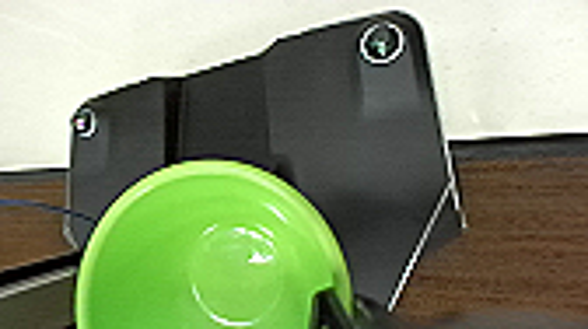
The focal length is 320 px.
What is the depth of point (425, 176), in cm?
37.8
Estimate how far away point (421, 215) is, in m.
0.370
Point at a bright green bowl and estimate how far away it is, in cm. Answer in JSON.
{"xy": [211, 257], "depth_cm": 17.4}
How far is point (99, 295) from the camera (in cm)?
15.1
